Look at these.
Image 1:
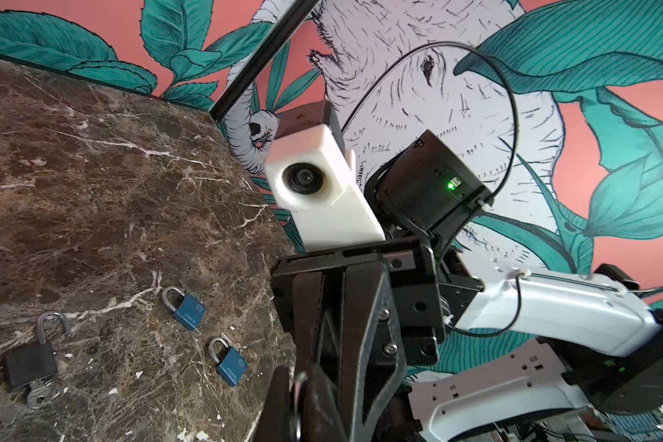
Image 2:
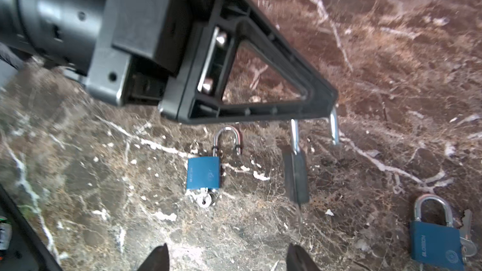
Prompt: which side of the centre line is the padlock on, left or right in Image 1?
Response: Left

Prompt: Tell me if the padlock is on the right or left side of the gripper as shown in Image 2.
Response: Right

